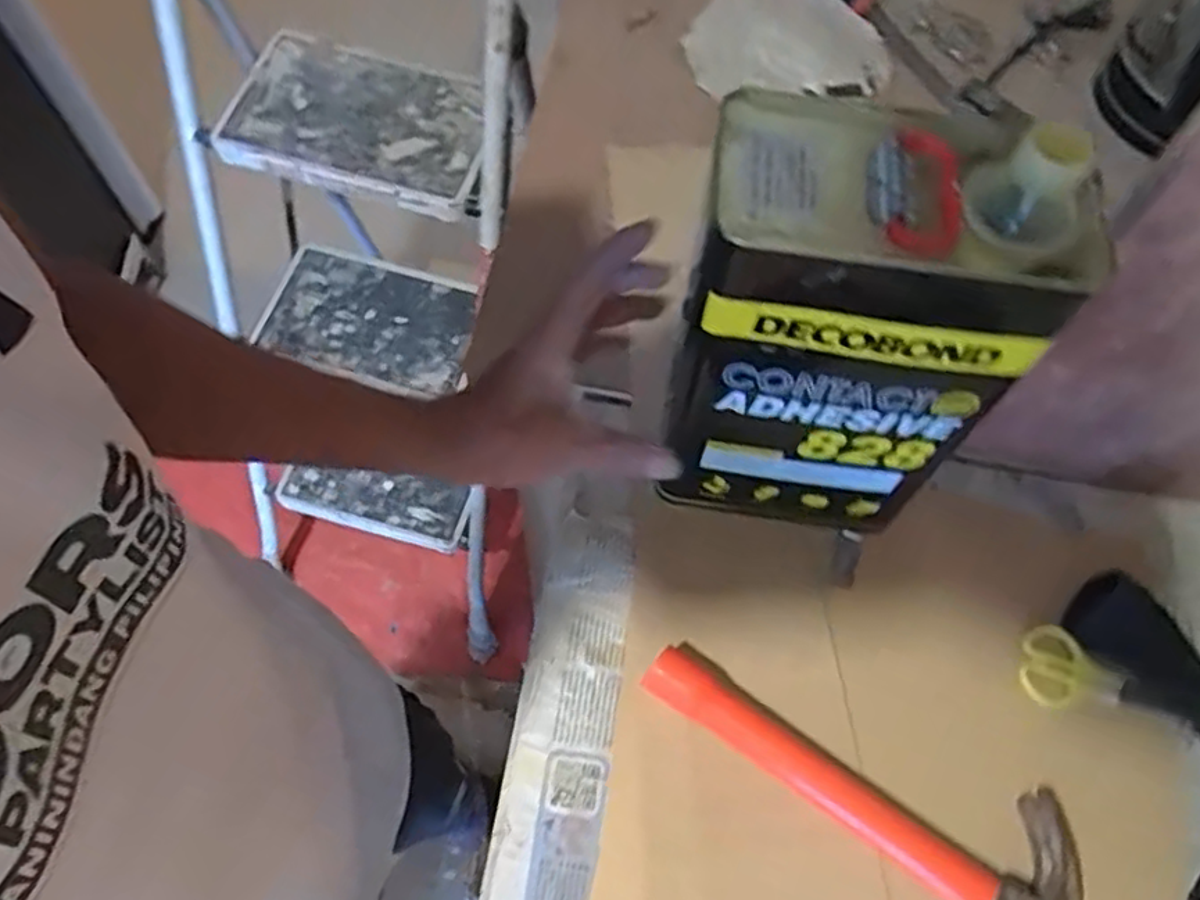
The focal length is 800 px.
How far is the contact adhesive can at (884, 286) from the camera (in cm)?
43.2
